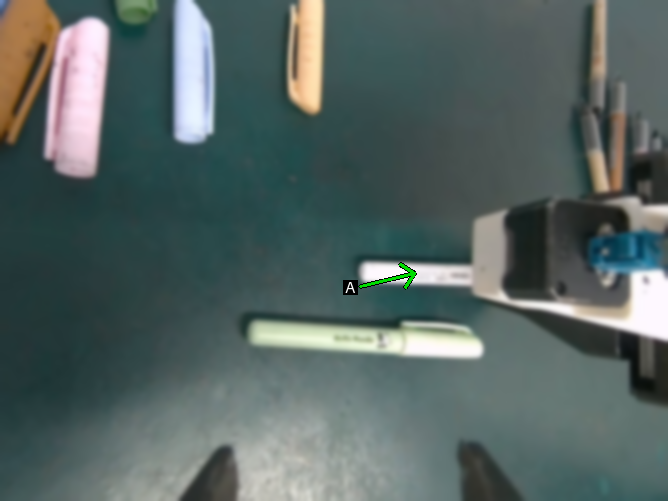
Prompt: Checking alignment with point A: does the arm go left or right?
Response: right

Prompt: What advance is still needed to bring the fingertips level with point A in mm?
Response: 132

